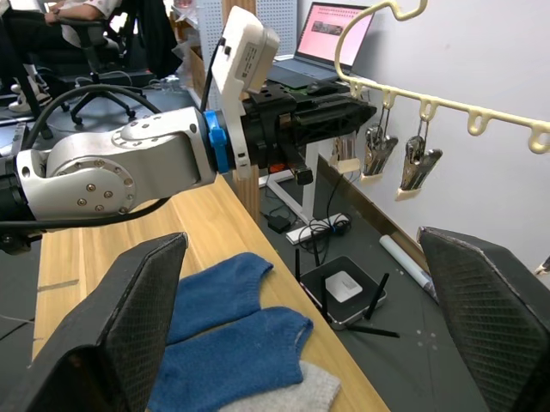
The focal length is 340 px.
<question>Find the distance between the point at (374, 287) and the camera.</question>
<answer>around 1109 mm</answer>
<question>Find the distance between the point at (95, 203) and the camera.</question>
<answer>around 236 mm</answer>
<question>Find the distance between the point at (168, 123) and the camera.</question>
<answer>around 251 mm</answer>
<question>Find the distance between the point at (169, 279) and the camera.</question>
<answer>around 89 mm</answer>
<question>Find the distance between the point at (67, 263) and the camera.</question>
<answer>around 476 mm</answer>
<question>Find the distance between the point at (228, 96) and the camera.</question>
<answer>around 237 mm</answer>
